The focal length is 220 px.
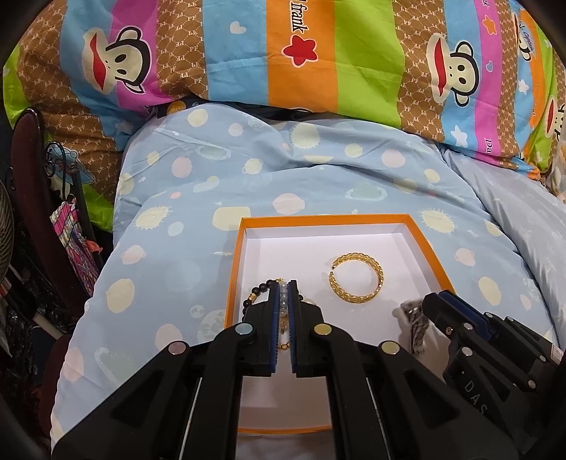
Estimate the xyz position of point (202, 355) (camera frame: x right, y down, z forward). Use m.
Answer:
(-0.029, 0.046, 0.066)

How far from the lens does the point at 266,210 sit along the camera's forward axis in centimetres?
29.2

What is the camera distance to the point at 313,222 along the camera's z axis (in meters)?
0.244

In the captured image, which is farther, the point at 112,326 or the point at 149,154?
the point at 149,154

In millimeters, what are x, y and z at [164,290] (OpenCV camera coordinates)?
(-124, 64, 198)

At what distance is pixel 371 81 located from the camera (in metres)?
0.345

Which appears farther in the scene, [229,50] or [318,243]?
[229,50]

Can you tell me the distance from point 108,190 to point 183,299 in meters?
0.463

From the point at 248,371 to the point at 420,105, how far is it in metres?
0.559

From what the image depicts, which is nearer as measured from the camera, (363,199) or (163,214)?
(163,214)

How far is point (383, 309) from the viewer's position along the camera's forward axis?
18.2 centimetres

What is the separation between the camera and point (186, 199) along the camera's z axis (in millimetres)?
319

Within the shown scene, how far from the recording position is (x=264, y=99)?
371 mm

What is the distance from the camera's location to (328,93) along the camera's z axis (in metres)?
0.351

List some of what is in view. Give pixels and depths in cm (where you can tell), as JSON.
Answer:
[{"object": "gold cuff bracelet", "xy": [357, 280]}, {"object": "light blue spotted quilt", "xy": [318, 170], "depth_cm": 33.2}, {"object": "silver metal watch band", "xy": [416, 326]}, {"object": "dark bead bracelet", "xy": [255, 294]}, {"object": "orange box", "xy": [235, 269], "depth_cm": 19.4}, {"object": "pearl bracelet", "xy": [282, 301]}]

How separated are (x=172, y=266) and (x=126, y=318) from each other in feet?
0.267

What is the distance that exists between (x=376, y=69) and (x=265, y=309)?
1.547ft

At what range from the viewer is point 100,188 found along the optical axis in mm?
394
